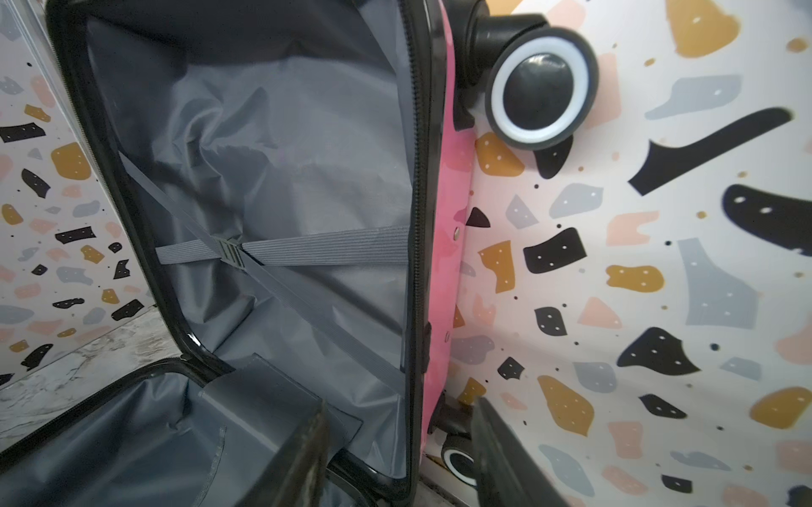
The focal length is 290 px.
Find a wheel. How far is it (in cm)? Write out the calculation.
Pixel: (542, 80)
Opposite edges: (496, 60), (585, 115)
Apparent size = √((585 - 496)² + (115 - 60)²) = 105 px
Actual size ≈ 5.4 cm
Depth = focal length × actual size / apparent size = 290 × 5.4 / 105 = 14.9 cm
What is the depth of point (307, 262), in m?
0.221
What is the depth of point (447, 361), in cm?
30.0
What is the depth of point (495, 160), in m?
0.222
